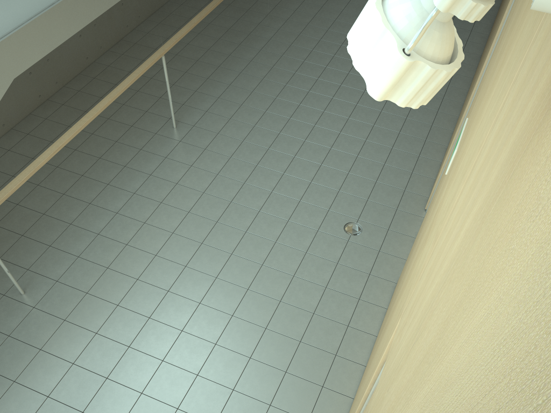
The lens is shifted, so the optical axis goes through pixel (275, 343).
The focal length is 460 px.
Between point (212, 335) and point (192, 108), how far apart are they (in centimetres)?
330

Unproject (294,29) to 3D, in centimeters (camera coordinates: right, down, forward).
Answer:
(27, -458, 668)

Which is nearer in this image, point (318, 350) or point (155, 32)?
point (318, 350)

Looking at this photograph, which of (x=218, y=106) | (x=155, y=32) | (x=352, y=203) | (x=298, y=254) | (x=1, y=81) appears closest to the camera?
(x=1, y=81)

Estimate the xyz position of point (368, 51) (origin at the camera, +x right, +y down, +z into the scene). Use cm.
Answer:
(9, -29, 46)

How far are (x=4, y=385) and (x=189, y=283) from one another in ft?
5.64

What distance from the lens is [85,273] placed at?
166 inches

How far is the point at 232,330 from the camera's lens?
3.95 meters

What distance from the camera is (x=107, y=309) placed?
4.02 metres

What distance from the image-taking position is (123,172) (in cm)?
495

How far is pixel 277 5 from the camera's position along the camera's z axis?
7.06 m

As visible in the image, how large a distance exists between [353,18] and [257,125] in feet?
10.1

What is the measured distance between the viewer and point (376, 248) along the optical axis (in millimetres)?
4500

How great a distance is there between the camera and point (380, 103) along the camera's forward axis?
579cm

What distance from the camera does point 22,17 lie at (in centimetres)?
327

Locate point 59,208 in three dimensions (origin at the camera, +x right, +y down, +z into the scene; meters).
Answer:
(-2.19, -1.37, 4.64)

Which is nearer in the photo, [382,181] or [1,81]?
[1,81]

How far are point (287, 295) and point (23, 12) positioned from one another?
2.86 metres

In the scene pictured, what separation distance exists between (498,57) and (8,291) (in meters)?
4.04

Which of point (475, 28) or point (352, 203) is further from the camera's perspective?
point (475, 28)

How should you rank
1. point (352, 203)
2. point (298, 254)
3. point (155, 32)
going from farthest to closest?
1. point (155, 32)
2. point (352, 203)
3. point (298, 254)

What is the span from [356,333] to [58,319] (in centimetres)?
258

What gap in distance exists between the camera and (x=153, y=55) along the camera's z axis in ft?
15.1
